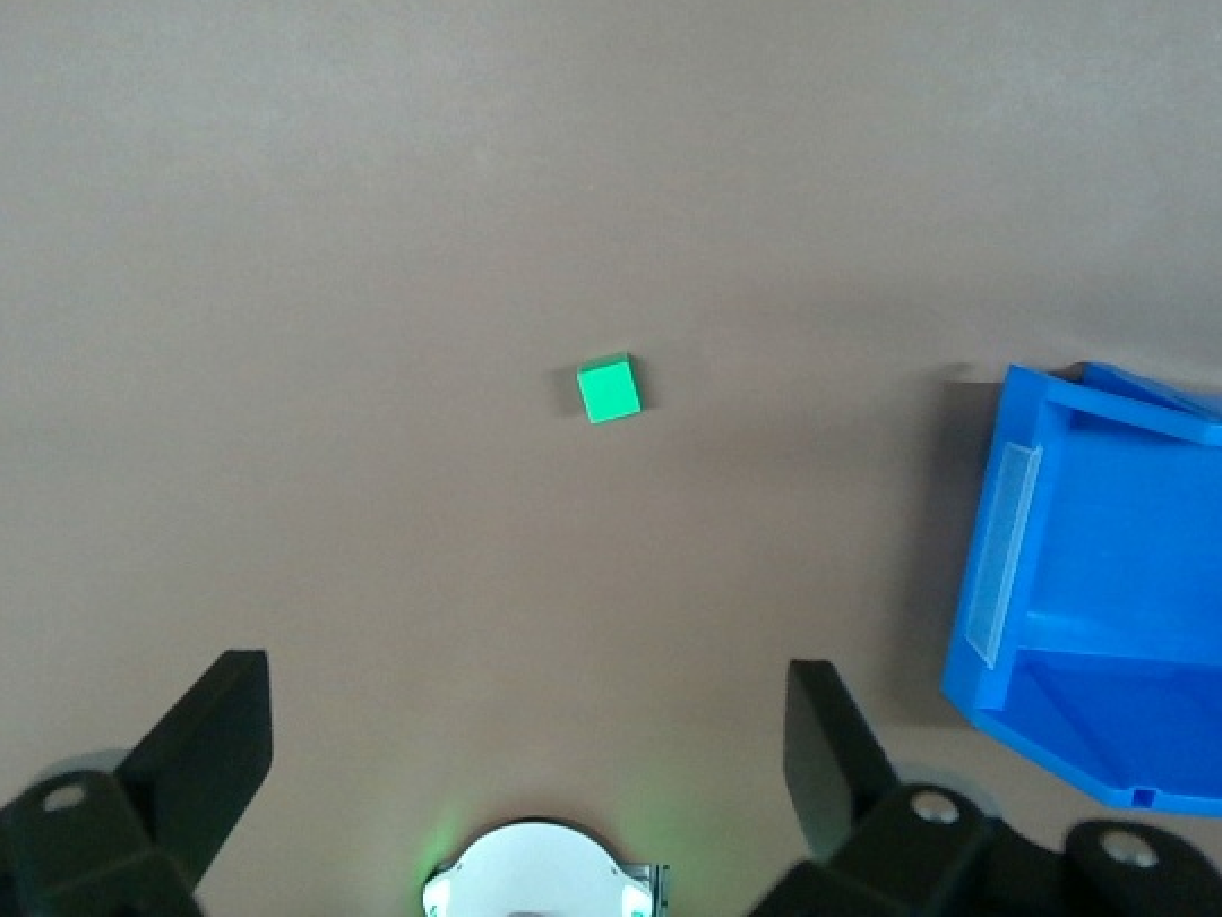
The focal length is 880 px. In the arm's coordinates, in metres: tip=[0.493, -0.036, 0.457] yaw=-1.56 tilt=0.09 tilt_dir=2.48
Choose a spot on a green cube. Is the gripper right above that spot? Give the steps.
Green cube: at (605, 383)
Going straight down, the gripper lands at: (606, 372)
Error right in the image ~ -0.001 m
Error up in the image ~ -0.008 m
Image right, in the arm's axes = (cos(yaw), sin(yaw)) = (cos(-1.56), sin(-1.56)) = (0.011, -1.000)
Image up, in the arm's axes = (-sin(yaw), cos(yaw)) = (1.000, 0.011)
Move = error right * image right + error up * image up = -0.001 * (0.011, -1.000) + (-0.008) * (1.000, 0.011) = (-0.008, 0.001) m
New position = tip + move = (0.493, -0.036) + (-0.008, 0.001) = (0.485, -0.035) m
Distance to move = sqrt((-0.008)**2 + 0.001**2) = 0.008 m
Lined up (within 0.02 m)? 0.008 < 0.02, so yes
